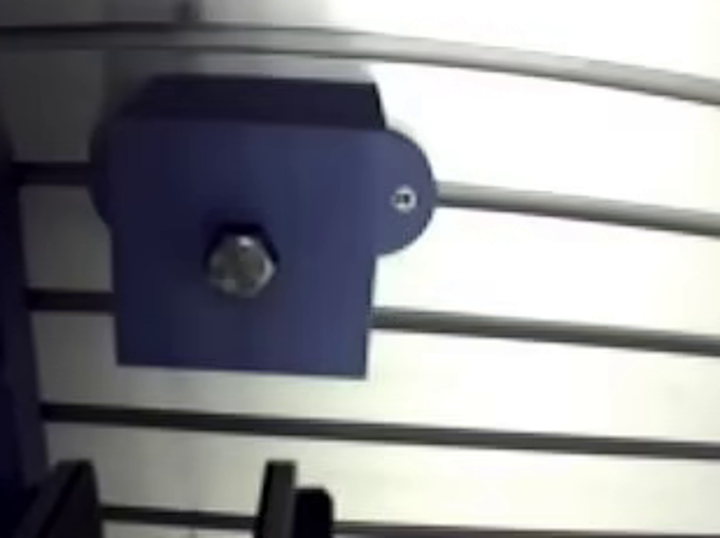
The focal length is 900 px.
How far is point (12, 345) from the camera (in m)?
0.311
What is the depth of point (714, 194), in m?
0.300
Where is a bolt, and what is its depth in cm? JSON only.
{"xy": [241, 264], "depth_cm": 23.6}
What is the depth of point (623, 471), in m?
0.365
